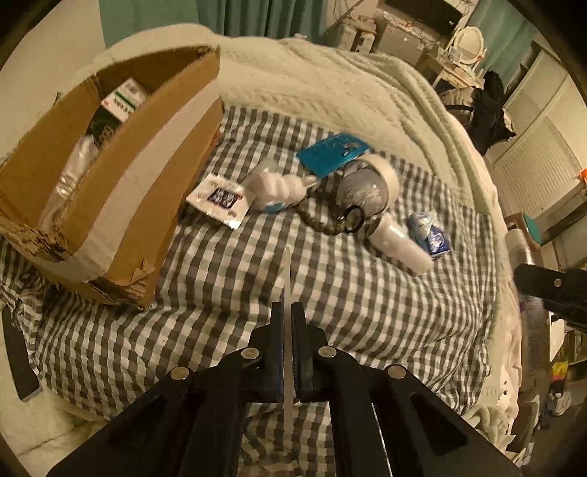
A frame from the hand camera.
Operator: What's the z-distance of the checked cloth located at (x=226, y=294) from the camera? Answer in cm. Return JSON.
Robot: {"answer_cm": 19.6}
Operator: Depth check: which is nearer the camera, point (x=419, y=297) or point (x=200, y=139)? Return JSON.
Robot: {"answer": "point (x=200, y=139)"}
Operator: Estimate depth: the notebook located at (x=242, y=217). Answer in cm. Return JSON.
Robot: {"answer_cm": null}
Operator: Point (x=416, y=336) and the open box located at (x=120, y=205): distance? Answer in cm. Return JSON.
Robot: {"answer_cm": 30.6}
